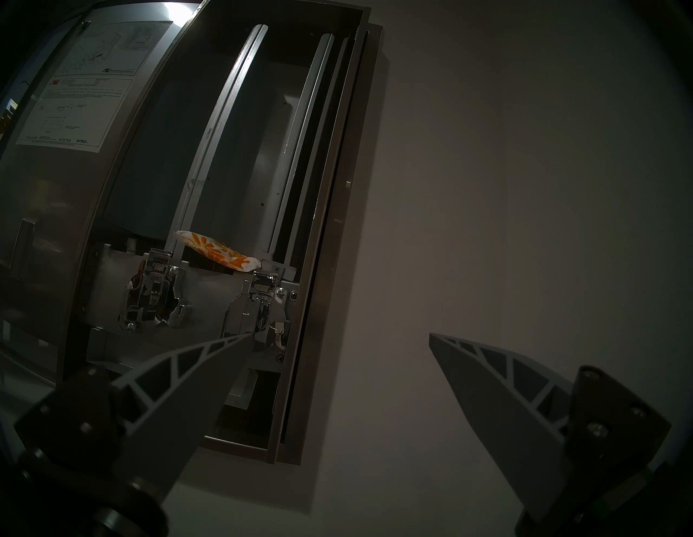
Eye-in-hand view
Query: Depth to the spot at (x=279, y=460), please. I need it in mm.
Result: 291
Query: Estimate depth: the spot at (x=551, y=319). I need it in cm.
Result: 32.0
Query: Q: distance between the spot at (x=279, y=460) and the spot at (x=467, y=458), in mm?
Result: 251
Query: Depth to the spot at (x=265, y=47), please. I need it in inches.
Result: 15.9
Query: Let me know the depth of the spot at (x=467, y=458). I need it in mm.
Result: 320
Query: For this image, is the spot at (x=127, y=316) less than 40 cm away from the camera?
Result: yep
